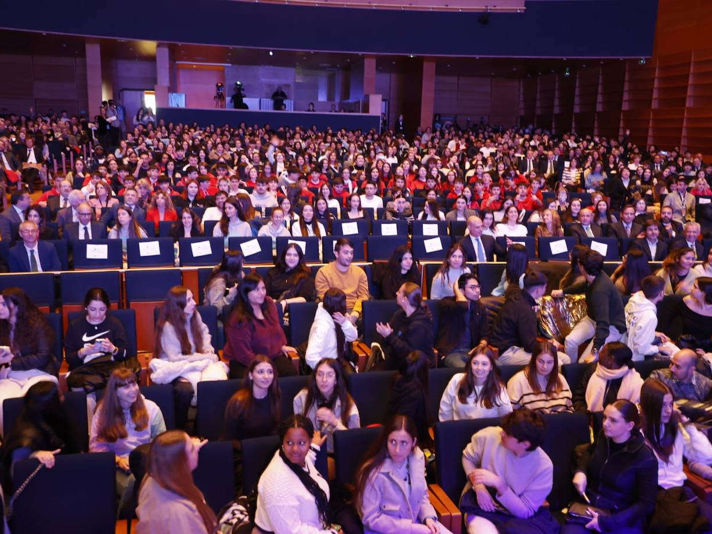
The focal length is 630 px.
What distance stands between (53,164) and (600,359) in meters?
12.4

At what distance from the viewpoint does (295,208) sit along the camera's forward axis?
7932 millimetres

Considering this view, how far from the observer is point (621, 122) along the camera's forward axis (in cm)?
1781

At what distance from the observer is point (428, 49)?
1748 cm

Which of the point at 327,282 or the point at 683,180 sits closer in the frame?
the point at 327,282

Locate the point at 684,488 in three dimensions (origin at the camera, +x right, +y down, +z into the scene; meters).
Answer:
(1.68, 1.13, 3.19)

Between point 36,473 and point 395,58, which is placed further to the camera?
point 395,58

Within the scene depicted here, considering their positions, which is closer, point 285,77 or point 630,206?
point 630,206

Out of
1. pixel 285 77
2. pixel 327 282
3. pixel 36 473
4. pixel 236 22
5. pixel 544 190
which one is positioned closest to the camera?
pixel 36 473

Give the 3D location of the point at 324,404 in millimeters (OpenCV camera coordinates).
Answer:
(-175, 769, 3510)

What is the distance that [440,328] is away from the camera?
475 cm

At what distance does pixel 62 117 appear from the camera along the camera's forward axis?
16944 mm

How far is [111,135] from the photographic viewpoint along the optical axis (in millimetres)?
15369

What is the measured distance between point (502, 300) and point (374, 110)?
1419 cm

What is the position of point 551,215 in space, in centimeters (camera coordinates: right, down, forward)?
(218, -58, 699)

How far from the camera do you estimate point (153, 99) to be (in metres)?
22.4

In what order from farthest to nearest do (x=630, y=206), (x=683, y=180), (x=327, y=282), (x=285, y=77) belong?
(x=285, y=77), (x=683, y=180), (x=630, y=206), (x=327, y=282)

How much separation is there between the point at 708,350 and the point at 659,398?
1.84m

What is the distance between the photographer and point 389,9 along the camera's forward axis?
17248mm

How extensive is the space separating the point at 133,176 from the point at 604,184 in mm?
8023

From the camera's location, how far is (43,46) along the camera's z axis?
18824 millimetres

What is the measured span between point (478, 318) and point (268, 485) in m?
2.45

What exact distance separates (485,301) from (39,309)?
3.27 metres
